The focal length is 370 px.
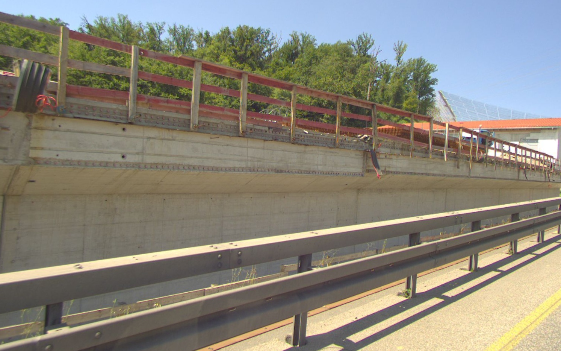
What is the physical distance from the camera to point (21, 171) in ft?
20.3

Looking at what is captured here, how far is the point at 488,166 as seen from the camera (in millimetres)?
21758

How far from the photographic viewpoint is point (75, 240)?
24.7 feet

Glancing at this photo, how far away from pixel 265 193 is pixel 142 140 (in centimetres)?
452

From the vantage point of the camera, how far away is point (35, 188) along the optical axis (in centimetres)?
686

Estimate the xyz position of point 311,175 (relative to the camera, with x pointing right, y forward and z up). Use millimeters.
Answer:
(912, 11168, -13)

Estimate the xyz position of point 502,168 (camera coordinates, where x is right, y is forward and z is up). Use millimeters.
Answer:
(13831, 23710, 405)

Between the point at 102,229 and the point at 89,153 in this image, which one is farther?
the point at 102,229

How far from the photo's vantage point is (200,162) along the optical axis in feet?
27.4

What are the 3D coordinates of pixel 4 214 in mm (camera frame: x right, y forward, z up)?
(-5042, 6674, -684)

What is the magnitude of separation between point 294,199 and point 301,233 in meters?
1.18

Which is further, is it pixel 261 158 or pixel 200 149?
pixel 261 158

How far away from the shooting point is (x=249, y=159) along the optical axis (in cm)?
934

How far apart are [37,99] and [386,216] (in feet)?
44.9

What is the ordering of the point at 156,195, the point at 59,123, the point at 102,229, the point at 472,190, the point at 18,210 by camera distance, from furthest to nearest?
1. the point at 472,190
2. the point at 156,195
3. the point at 102,229
4. the point at 18,210
5. the point at 59,123

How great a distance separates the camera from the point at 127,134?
7.20m

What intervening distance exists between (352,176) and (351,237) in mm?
2906

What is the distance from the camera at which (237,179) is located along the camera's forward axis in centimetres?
958

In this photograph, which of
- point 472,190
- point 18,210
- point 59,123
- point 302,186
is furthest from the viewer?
point 472,190

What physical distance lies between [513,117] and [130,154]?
59.6 meters

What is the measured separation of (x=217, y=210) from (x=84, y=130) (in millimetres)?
4146

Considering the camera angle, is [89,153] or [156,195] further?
[156,195]

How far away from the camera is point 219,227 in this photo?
998cm
